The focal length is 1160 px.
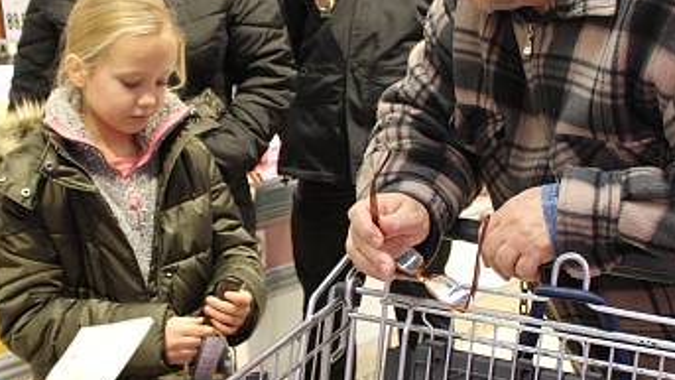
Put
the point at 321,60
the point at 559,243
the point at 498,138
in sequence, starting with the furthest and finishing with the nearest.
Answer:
the point at 321,60 > the point at 498,138 > the point at 559,243

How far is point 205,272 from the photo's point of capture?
2.23 meters

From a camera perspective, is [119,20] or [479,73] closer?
[479,73]

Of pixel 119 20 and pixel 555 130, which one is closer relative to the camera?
pixel 555 130

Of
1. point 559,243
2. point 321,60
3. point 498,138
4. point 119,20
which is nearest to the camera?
point 559,243

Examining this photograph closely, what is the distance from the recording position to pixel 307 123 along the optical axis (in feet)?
9.40

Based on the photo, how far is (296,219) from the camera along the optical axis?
121 inches

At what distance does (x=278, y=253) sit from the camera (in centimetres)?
338

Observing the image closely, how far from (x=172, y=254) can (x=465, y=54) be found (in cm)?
82

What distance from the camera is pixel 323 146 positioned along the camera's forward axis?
2847 mm

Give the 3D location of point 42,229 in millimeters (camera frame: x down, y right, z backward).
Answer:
(72, -538, -2107)

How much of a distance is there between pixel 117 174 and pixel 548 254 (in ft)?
3.35

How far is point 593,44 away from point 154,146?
988mm

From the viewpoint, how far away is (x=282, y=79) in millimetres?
2666

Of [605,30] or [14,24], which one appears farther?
[14,24]

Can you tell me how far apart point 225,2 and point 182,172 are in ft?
1.79

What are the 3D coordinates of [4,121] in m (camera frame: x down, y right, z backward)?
(-0.13, -0.65, -2.24)

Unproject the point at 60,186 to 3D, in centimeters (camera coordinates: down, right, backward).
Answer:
(-1, -50, -208)

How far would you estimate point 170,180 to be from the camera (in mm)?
2182

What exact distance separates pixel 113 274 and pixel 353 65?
2.98 feet

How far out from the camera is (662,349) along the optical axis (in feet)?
4.22

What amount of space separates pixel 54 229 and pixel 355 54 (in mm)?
963

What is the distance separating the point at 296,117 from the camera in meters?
2.89
